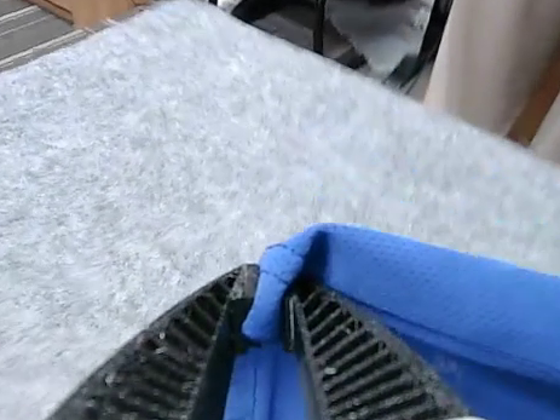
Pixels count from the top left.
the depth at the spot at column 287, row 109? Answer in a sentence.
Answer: The camera is separated from the spot at column 287, row 109 by 38.4 cm.
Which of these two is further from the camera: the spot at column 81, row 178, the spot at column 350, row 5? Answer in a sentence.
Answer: Comparing how far the spot at column 81, row 178 and the spot at column 350, row 5 are from the camera, the farther is the spot at column 350, row 5.
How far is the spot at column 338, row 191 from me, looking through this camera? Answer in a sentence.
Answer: The distance from the camera to the spot at column 338, row 191 is 32.7 cm.
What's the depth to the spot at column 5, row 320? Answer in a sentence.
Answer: Seen from the camera, the spot at column 5, row 320 lies at a depth of 27.0 cm.
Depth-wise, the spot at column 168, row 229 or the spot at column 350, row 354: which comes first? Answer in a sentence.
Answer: Of the spot at column 168, row 229 and the spot at column 350, row 354, the lower depth value goes to the spot at column 350, row 354.
